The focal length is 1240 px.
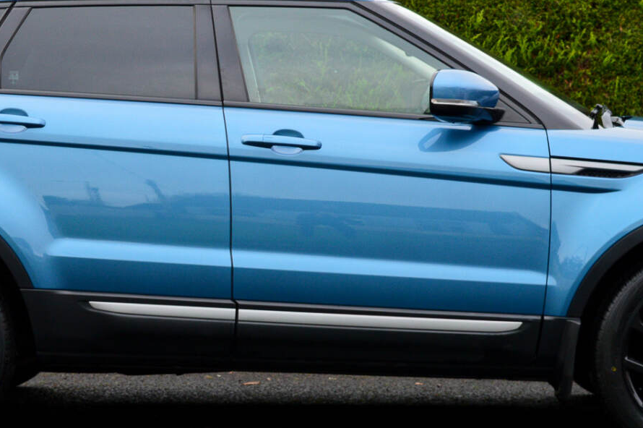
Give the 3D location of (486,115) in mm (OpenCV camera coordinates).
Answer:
(654, -390, 4941)

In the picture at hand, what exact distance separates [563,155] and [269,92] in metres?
1.20

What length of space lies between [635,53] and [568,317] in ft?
16.1

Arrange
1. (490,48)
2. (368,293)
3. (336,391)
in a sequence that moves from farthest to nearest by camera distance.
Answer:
(490,48) > (336,391) > (368,293)

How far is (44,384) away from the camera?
6.70m

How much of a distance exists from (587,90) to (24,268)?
556 cm

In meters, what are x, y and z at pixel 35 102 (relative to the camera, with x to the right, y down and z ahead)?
(-1.16, -0.45, 5.01)

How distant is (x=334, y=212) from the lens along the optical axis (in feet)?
15.8

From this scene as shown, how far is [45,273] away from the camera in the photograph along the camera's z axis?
16.1 ft

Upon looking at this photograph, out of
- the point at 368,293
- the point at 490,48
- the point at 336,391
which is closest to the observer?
the point at 368,293

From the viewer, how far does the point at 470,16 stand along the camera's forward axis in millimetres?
9395

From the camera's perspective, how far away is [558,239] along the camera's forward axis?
487 centimetres

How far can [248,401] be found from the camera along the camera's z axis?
20.5 feet

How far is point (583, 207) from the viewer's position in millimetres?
4890

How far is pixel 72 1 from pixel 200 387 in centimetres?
230

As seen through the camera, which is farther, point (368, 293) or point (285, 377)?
point (285, 377)

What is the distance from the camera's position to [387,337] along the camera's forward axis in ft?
15.9

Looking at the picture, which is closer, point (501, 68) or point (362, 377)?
point (501, 68)

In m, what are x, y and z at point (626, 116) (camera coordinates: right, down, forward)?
(1.39, -0.44, 5.68)

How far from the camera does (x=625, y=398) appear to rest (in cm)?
497

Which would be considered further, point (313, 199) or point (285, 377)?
point (285, 377)

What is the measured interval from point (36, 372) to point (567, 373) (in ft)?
7.74

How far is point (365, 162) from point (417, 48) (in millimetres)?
603
